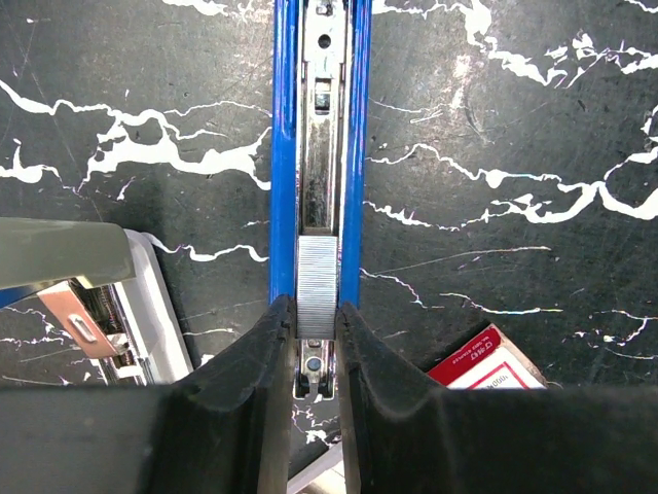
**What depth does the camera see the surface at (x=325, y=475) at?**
approximately 21.0 cm

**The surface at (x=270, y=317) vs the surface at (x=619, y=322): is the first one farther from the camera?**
no

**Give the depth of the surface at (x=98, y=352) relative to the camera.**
approximately 14.9 cm

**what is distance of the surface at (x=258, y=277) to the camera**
approximately 18.2 cm

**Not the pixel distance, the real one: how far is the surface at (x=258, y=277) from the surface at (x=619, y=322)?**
approximately 15.8 cm

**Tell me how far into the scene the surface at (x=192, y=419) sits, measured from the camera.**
approximately 4.0 cm

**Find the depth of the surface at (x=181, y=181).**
approximately 16.8 cm

